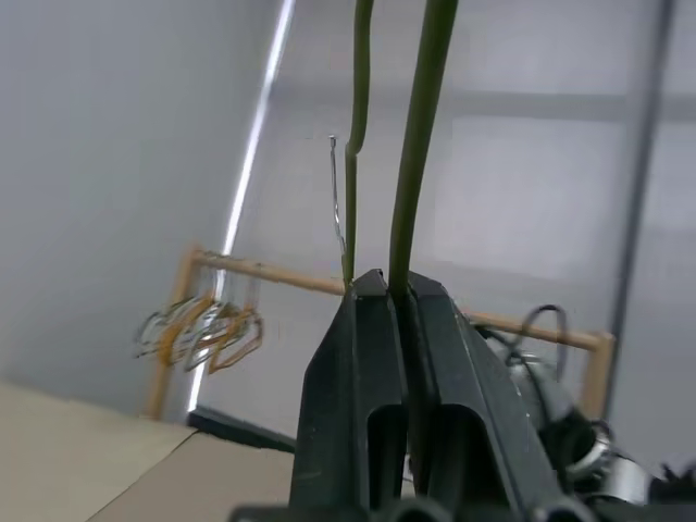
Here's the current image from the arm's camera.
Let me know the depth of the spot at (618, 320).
Depth: 98.3 cm.
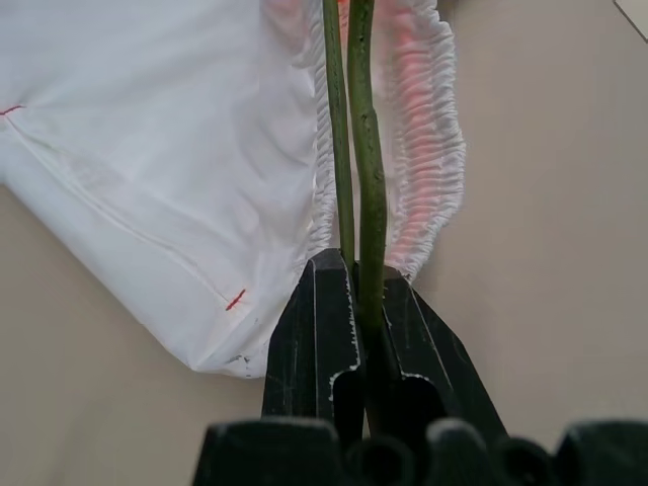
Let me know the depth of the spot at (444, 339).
Depth: 6.5 cm.
